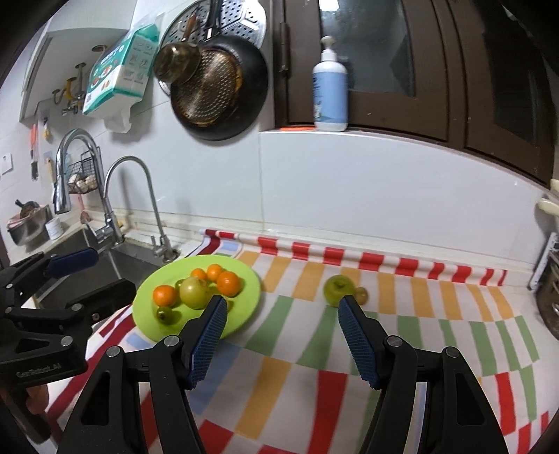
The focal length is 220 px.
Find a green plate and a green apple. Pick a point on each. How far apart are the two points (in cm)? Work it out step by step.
Green plate: pixel (144, 309), depth: about 28.1 cm
Green apple: pixel (338, 286), depth: about 30.1 cm
Offset across the image: about 30.6 cm
Depth offset = 30.1 - 28.1 = 2.0 cm
Total distance = sqrt(offset across the image^2 + depth offset^2) = sqrt(30.6^2 + 2.0^2) = 30.7 cm
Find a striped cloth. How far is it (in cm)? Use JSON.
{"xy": [282, 387], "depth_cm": 20.5}
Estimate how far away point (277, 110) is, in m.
0.39
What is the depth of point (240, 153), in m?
0.39
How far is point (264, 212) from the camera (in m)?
0.44
